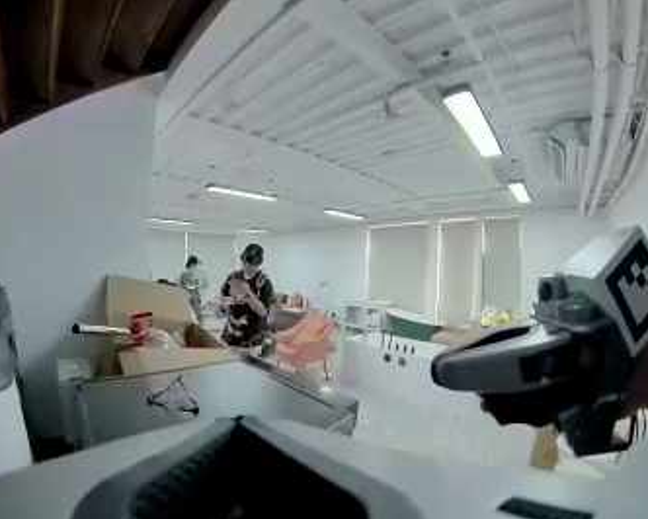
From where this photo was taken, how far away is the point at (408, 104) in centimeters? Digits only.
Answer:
232
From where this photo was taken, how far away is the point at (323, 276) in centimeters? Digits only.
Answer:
762
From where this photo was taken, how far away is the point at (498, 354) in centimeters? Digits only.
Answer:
20
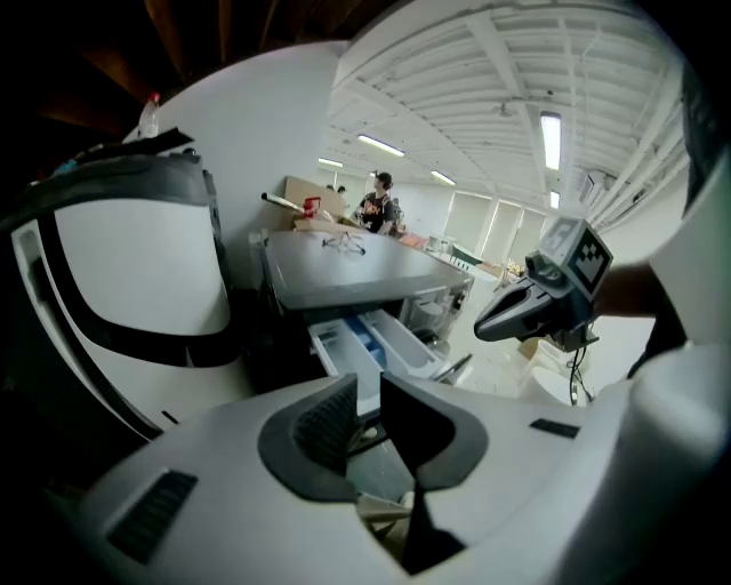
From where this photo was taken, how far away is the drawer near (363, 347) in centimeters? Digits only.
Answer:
25
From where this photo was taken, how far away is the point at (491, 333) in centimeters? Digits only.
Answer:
18
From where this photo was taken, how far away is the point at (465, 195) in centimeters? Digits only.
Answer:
527
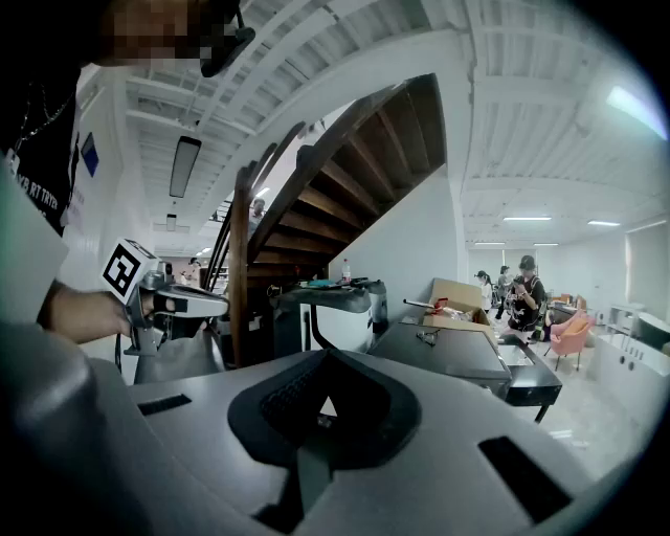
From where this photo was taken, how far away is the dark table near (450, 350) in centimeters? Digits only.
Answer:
60
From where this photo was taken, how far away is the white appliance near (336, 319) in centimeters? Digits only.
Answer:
90
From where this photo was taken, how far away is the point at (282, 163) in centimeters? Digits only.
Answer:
126
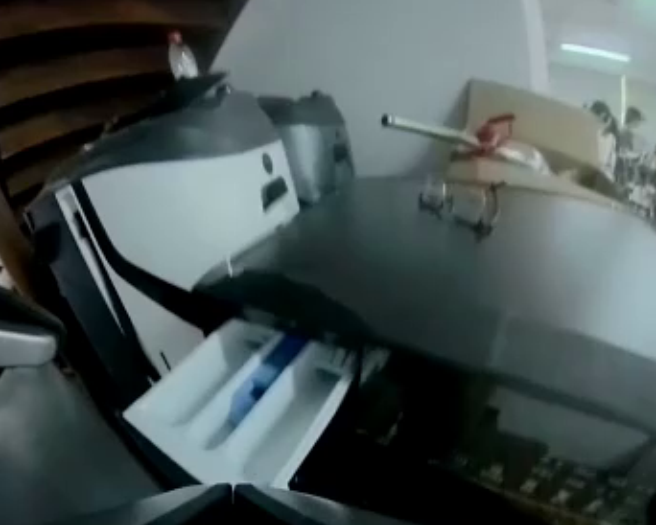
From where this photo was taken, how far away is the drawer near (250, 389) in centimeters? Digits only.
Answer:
23
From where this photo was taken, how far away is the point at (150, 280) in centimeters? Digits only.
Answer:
53
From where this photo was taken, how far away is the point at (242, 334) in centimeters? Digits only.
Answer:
29
